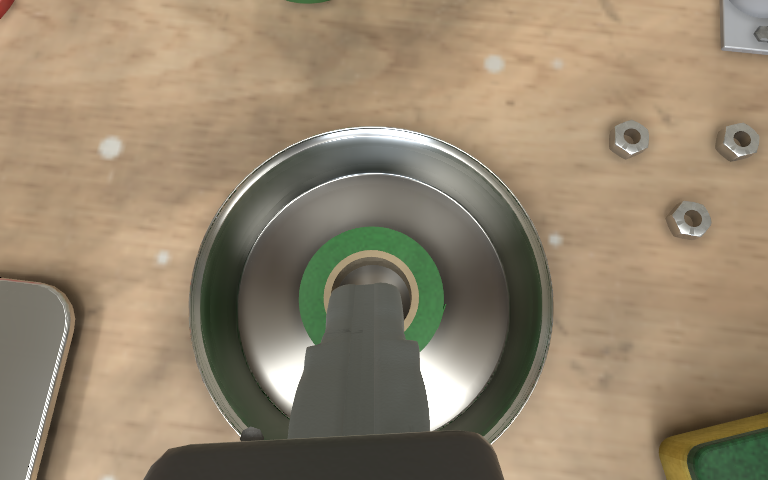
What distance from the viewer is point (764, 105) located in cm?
27.9

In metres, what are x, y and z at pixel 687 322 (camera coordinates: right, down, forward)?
(0.146, 0.040, 0.253)

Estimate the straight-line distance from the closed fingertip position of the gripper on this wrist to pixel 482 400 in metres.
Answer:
0.093

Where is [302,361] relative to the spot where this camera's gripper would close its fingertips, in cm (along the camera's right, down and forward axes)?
(-3.2, 3.4, 7.2)

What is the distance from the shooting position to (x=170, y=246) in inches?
10.42

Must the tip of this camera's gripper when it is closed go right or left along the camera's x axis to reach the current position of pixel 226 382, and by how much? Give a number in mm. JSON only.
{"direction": "left", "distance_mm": 60}

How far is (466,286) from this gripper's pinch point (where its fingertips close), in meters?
0.091

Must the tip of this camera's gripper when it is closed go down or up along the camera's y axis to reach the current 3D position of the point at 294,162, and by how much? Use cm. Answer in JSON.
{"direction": "up", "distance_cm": 5.7}

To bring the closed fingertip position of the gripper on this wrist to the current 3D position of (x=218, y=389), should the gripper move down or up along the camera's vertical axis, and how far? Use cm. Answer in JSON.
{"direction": "down", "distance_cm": 3.8}

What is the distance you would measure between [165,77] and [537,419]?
260 millimetres

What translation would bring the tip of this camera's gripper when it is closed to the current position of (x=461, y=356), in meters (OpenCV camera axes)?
(0.041, 0.031, 0.072)

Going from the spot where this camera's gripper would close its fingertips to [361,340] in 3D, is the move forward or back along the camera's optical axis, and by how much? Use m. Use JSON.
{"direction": "back", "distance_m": 0.037}

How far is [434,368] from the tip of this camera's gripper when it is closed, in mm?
85

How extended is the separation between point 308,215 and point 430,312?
7.8 cm

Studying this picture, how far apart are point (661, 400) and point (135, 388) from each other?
247mm

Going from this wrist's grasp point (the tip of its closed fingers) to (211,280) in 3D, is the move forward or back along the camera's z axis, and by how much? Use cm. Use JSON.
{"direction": "forward", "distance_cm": 6.0}

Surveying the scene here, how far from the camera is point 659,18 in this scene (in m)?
0.292

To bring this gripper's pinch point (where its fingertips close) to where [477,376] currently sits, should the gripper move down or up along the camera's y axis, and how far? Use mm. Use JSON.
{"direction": "down", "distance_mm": 40}

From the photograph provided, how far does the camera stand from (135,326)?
256mm

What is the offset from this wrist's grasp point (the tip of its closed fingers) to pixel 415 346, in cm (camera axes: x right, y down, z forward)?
(1.3, 0.4, -4.2)
